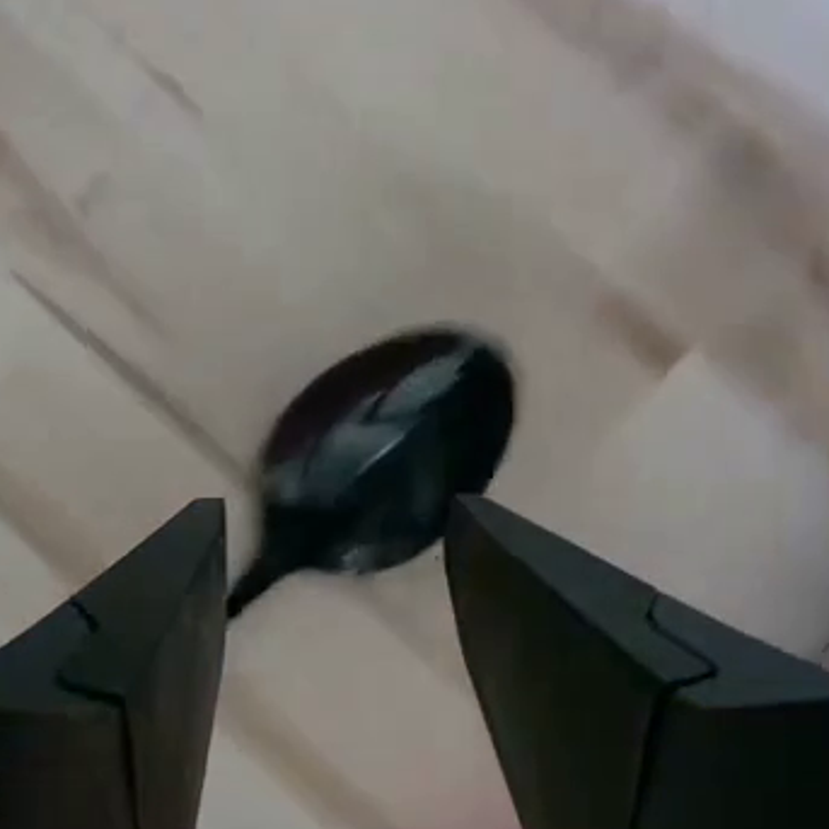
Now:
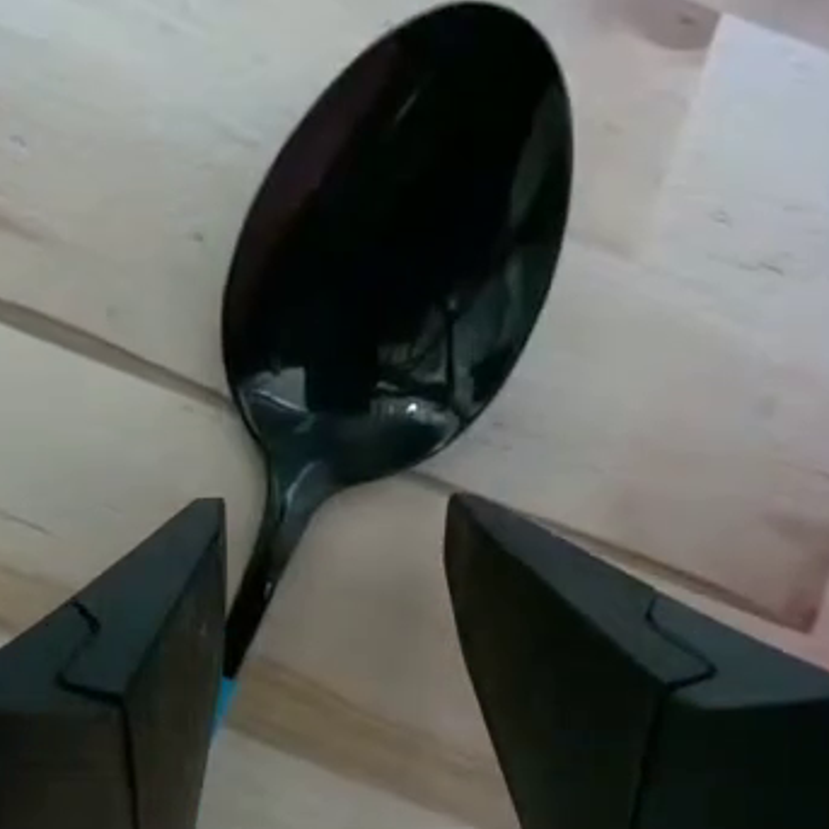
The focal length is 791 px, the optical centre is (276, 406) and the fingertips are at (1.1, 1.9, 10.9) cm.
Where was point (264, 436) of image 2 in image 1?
[269, 506]
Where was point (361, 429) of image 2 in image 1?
[337, 506]
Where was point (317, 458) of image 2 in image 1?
[301, 522]
